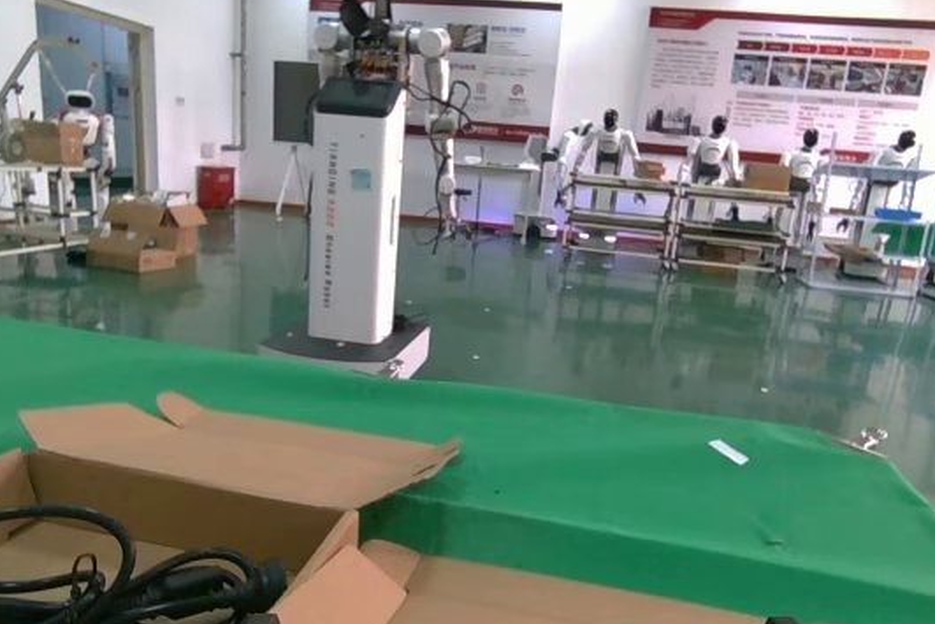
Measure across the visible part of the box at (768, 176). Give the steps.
Real size ≈ 35.5 cm
Endpoints: (745, 174), (789, 179)
Apparent size = √((789 - 745)² + (179 - 174)²) = 44 px
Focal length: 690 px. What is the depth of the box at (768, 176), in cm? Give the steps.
Distance from the camera = focal length · real size / apparent size = 690 · 35.5 / 44 = 556.7 cm
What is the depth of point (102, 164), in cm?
500.2
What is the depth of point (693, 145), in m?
6.295
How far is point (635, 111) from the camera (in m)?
6.346
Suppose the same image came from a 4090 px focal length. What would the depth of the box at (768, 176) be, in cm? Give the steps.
Distance from the camera = focal length · real size / apparent size = 4090 · 35.5 / 44 = 3299.9 cm
